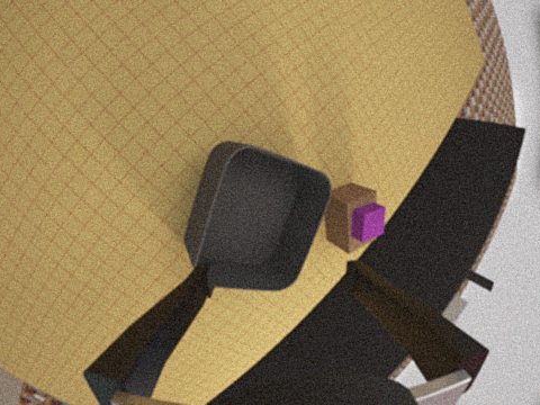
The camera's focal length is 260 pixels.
To line the gripper up with the surface at (x=45, y=12), it should move 249 mm to the left and 250 mm up.
The remaining forward travel before the fingers are even with the box at (x=343, y=215) is 183 mm.
The block at (x=368, y=222) sits 205 mm from the gripper's fingertips.
The surface at (x=45, y=12) appears at a camera distance of 149 mm.
The sideways correction needed to align the end effector with the bin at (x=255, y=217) is 20 mm to the left.
The lateral move that lines the hand up with the box at (x=343, y=215) is 98 mm to the right.
In the tool frame, the surface at (x=84, y=272) is offset from the fingertips by 231 mm to the left, 55 mm down and 91 mm forward.
The axial distance from the jaws to the bin is 177 mm.
